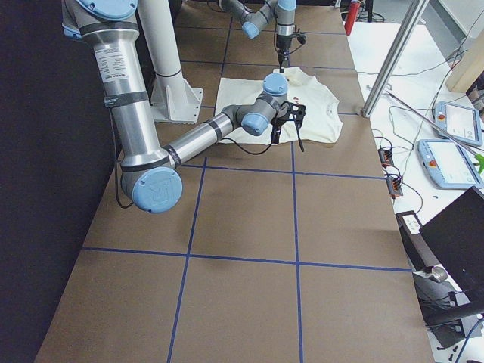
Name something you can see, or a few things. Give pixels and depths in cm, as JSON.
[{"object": "black device with steel cup", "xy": [443, 305], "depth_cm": 97.9}, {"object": "small black electronics box", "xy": [385, 155], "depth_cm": 138.0}, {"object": "metal reacher grabber stick", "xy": [473, 146], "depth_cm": 144.7}, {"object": "aluminium frame post", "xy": [392, 62], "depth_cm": 117.4}, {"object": "black monitor", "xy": [454, 237], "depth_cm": 87.4}, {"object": "red cylinder", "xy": [354, 11], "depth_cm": 196.4}]
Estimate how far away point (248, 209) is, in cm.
112.9
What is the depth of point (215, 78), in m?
1.624
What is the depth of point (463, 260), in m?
0.868
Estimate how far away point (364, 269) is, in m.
0.991
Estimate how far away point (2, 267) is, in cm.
74.2
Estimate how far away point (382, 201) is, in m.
1.151
